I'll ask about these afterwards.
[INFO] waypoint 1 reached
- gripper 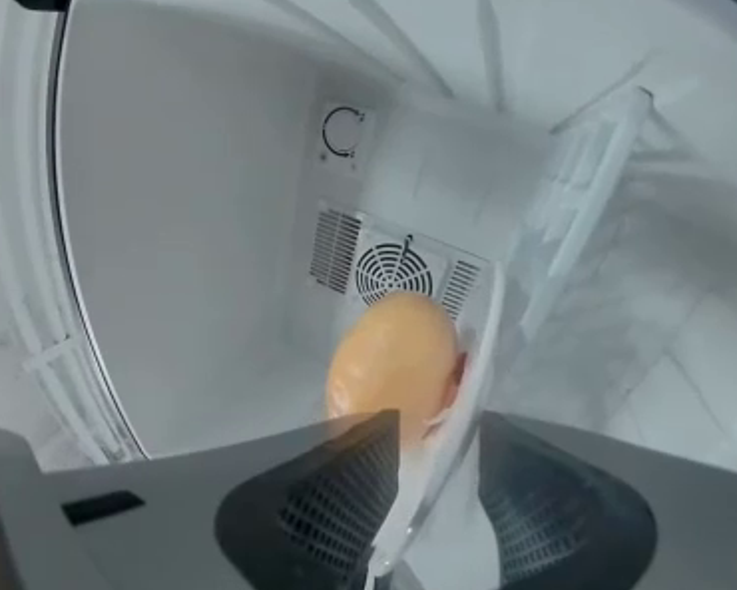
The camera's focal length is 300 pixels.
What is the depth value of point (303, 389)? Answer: From where the picture was taken, point (303, 389) is about 0.384 m away.
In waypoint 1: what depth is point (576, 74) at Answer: Along the camera's viewing axis, point (576, 74) is 0.063 m out.
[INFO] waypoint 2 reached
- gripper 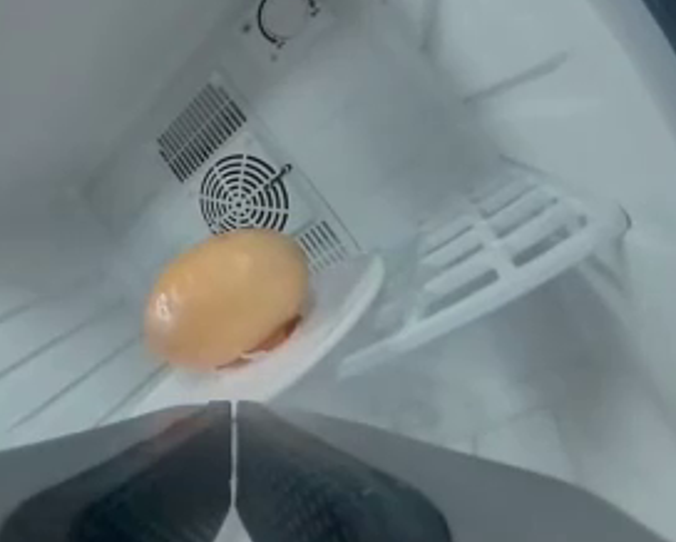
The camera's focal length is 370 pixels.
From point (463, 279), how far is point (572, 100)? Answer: Point (463, 279) and point (572, 100) are 0.069 m apart.
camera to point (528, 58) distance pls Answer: The camera sees point (528, 58) at a depth of 0.092 m.
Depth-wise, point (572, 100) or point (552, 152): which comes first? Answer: Point (572, 100) and point (552, 152) differ in depth, and the closer of them is point (572, 100).
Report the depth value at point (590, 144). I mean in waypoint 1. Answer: The distance from the camera to point (590, 144) is 0.081 m.
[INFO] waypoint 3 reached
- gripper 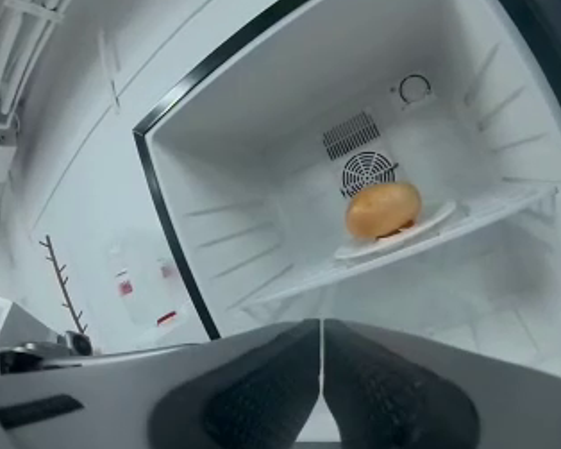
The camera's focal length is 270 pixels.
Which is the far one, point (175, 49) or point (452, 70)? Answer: Comparing point (452, 70) and point (175, 49), the more distant object is point (175, 49).
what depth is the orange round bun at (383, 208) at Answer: The range from the camera to the orange round bun at (383, 208) is 0.283 m.
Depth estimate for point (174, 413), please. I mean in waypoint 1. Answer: Measured from the camera, point (174, 413) is 0.285 m away.
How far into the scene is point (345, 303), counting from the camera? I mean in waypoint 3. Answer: The z-distance from the camera to point (345, 303) is 0.454 m.
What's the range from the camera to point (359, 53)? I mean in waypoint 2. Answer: The picture puts point (359, 53) at a depth of 0.245 m.
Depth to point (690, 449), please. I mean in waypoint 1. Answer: Relative to the camera, point (690, 449) sits at a depth of 0.122 m.
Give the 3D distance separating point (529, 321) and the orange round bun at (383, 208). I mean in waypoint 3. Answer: Straight-line distance, point (529, 321) to the orange round bun at (383, 208): 0.240 m.
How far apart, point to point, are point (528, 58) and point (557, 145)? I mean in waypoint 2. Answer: Measured point to point, point (528, 58) and point (557, 145) are 0.037 m apart.
